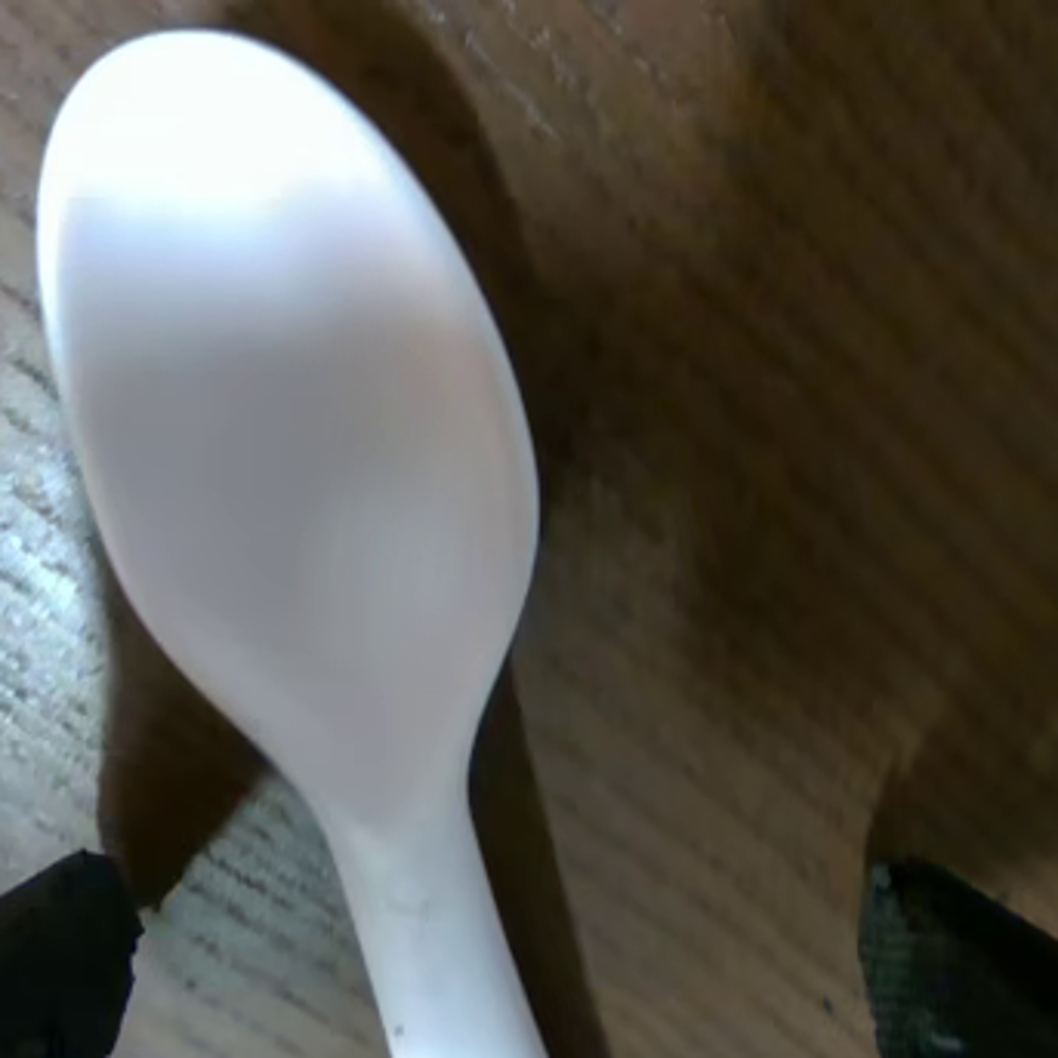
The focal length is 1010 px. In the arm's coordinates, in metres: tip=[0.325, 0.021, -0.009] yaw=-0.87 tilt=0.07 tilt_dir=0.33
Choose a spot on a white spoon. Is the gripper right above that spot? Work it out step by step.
White spoon: at (297, 414)
Going straight down, the gripper lands at: (475, 911)
Error right in the picture ≈ -0.013 m
Error up in the picture ≈ 0.050 m
Picture right, in the arm's axes = (cos(yaw), sin(yaw)) = (cos(-0.87), sin(-0.87)) = (0.645, -0.764)
Picture up, in the arm's axes = (-sin(yaw), cos(yaw)) = (0.764, 0.645)
Move = error right · picture right + error up · picture up = -0.013 · (0.645, -0.764) + 0.050 · (0.764, 0.645) = (0.030, 0.042) m
Goal = tip + move = (0.325, 0.021) + (0.030, 0.042) = (0.355, 0.063) m
Distance to move = √(0.030² + 0.042²) = 0.052 m
Lined up (within 0.02 m)? 0.052 ≥ 0.02, so no
